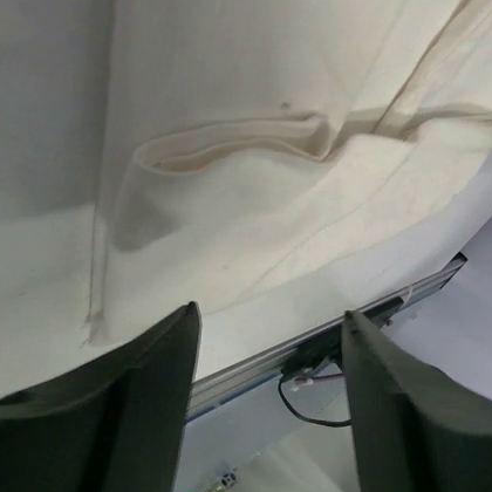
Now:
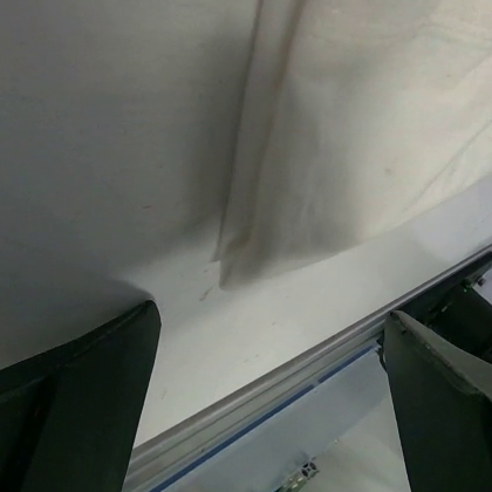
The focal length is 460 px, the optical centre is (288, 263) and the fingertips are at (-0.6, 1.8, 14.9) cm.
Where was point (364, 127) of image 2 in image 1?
[199, 242]
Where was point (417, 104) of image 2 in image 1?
[245, 224]
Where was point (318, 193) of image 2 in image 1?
[160, 287]
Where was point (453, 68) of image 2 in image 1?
[272, 202]
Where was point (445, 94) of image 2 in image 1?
[271, 216]
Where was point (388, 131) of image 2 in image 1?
[224, 242]
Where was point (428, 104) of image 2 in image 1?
[255, 223]
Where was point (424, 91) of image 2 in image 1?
[251, 217]
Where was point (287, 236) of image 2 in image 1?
[128, 317]
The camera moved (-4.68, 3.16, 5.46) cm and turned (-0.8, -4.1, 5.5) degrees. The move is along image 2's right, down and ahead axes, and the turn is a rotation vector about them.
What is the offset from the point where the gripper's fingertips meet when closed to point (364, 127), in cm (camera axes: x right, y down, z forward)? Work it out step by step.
Match in image 1: (199, 242)
Lens distortion: small
With the camera's turn undone = (199, 242) rotated by (0.8, 4.1, -5.5) degrees = (231, 243)
Disparity in x = 231 - 364 = -133 px
Pixels from centre = 231 - 288 = -57 px
Depth = (focal length × move right - pixels from centre × move ahead) / disparity = (460 × (-4.68) - (-57) × 5.46) / (-133) = (-2152.8 - (-311.22)) / (-133) = -1841.58 / (-133) = 13.8 cm
Right of the camera = (x - centre x) × depth / focal length = (364 - 288) × 13.8 / 460 = 2.3 cm
Down from the camera = (y - centre y) × depth / focal length = (127 - 263) × 13.8 / 460 = -4.1 cm
From the fingertips = (right, down, depth) - fingertips = (2.3, -4.1, 13.8) - (-0.6, 1.8, 14.9) = (2.9, -5.9, -1.1) cm
Between the fingers? no
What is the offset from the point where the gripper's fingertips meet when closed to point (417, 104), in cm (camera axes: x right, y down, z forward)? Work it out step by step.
Match in image 1: (245, 224)
Lens distortion: small
With the camera's turn undone = (245, 224) rotated by (0.8, 4.1, -5.5) degrees = (274, 220)
Disparity in x = 274 - 417 = -143 px
Pixels from centre = 274 - 288 = -14 px
Depth = (focal length × move right - pixels from centre × move ahead) / disparity = (460 × (-4.68) - (-14) × 5.46) / (-143) = (-2152.8 - (-76.44)) / (-143) = -2076.36 / (-143) = 14.5 cm
Right of the camera = (x - centre x) × depth / focal length = (417 - 288) × 14.5 / 460 = 4.1 cm
Down from the camera = (y - centre y) × depth / focal length = (104 - 263) × 14.5 / 460 = -5.0 cm
From the fingertips = (right, down, depth) - fingertips = (4.1, -5.0, 14.5) - (-0.6, 1.8, 14.9) = (4.7, -6.8, -0.4) cm
Between the fingers? no
